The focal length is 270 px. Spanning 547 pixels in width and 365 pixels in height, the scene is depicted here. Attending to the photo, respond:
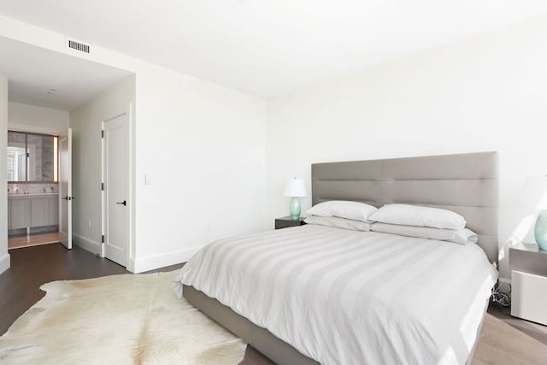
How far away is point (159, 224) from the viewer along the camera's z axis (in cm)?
359

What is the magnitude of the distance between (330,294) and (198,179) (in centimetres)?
307

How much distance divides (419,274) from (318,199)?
2494 millimetres

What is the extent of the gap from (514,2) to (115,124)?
4618mm

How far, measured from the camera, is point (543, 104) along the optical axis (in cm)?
242

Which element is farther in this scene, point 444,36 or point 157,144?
point 157,144

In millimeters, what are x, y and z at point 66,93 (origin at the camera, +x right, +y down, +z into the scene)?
(-3209, -1376, 4160)

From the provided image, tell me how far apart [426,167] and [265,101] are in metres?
3.07

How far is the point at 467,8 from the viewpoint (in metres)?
2.37

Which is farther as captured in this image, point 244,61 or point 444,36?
point 244,61

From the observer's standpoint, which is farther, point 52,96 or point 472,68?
point 52,96

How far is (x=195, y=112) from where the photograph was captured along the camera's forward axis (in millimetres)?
3975

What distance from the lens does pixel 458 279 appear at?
1.57 meters

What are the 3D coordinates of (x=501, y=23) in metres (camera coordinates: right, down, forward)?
(2.18, -1.52, 2.58)

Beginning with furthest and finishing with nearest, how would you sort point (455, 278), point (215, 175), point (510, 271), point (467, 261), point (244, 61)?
point (215, 175) > point (244, 61) > point (510, 271) > point (467, 261) > point (455, 278)

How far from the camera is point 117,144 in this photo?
383 centimetres

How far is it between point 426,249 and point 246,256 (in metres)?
1.44

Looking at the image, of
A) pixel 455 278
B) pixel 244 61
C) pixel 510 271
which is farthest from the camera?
pixel 244 61

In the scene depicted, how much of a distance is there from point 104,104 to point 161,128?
1.27 m

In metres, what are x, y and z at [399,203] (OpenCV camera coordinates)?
(1.46, 0.25, 3.10)

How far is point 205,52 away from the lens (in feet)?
10.4

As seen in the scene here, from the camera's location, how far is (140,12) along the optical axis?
2.42 metres

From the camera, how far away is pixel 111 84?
380cm
